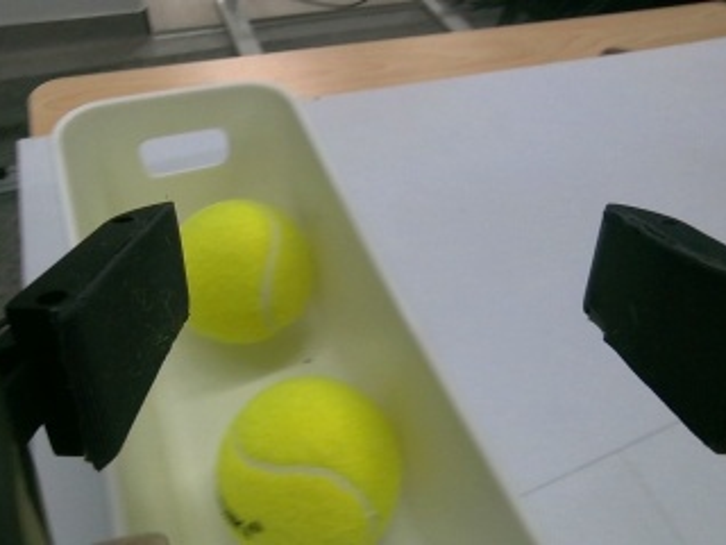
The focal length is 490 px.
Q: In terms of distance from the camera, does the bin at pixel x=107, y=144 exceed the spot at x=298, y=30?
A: no
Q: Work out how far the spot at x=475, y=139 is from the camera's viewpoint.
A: 0.37 meters
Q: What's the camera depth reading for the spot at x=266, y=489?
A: 0.17 meters
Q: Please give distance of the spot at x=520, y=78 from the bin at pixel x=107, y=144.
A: 0.35 meters
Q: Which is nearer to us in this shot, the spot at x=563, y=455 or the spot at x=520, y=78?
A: the spot at x=563, y=455
